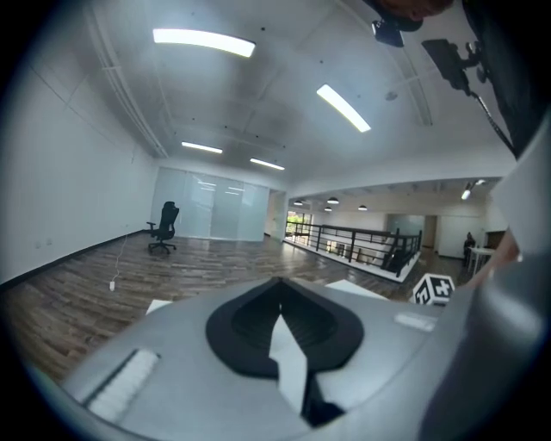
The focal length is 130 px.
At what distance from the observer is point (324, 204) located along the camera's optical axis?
5094 mm

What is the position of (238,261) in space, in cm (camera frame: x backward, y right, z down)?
(-253.8, -77.3, 92.5)

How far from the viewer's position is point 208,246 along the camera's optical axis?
3.119m

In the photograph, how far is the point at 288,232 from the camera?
16.924 ft

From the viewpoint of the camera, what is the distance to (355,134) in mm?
2715

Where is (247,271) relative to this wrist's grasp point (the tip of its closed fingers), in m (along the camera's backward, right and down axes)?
(-2.037, -0.501, 0.915)

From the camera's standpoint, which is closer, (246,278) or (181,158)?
(246,278)

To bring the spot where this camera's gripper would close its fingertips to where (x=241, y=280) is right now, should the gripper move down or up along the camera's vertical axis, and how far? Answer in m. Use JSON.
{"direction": "down", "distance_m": 0.909}

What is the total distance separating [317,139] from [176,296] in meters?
4.463

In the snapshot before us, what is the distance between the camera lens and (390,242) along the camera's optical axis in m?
2.804

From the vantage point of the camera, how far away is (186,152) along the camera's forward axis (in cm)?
344.1

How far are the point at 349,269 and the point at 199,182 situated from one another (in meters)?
4.891

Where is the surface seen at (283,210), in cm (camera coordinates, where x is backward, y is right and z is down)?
(-516.4, 31.6, -23.3)

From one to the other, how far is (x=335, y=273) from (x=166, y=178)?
519.8cm

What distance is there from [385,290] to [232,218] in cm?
441.7

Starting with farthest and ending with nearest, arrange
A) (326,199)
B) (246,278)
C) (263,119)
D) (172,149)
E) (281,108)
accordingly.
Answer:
1. (326,199)
2. (172,149)
3. (263,119)
4. (281,108)
5. (246,278)

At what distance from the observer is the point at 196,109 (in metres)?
2.349

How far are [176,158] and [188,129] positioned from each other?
0.985 m

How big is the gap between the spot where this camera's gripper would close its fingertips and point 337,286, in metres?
0.603

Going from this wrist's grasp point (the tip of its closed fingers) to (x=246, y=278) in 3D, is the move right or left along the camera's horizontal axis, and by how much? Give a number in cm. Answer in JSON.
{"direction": "left", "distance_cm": 46.2}

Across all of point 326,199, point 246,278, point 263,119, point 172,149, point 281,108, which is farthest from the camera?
point 326,199

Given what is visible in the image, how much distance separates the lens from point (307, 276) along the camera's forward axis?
7.368 feet

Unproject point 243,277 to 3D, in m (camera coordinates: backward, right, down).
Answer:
(-1.897, -0.509, 0.963)

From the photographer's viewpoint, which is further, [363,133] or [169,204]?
[363,133]

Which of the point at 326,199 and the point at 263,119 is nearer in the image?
the point at 263,119

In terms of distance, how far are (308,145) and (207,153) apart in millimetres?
3256

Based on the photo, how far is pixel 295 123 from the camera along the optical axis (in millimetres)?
2862
